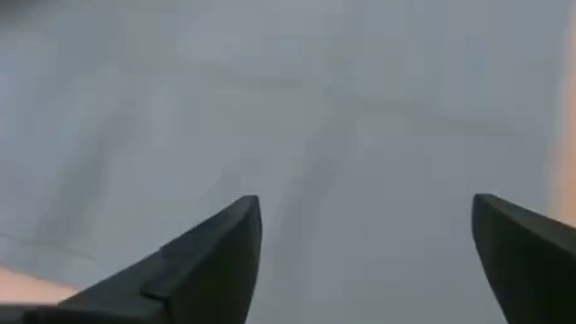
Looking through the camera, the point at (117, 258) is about 20cm away.
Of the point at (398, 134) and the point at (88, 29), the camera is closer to the point at (398, 134).
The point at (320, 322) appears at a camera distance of 18cm.
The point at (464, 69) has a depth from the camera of 20cm.
